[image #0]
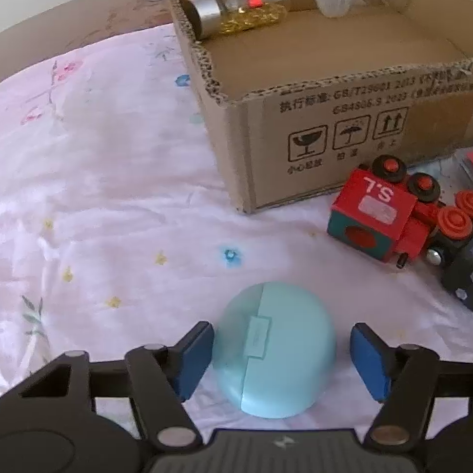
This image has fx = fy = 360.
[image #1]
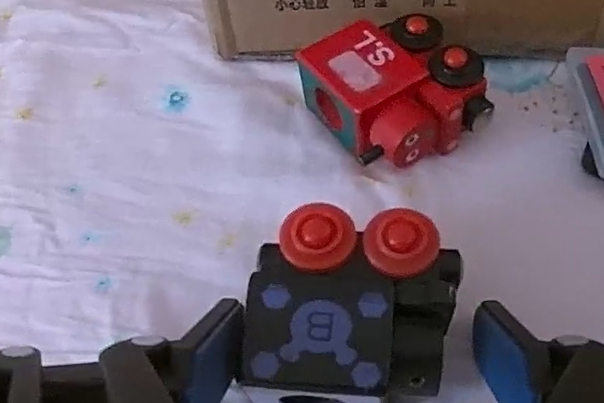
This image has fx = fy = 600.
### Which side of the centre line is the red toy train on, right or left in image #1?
right

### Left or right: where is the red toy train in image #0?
right

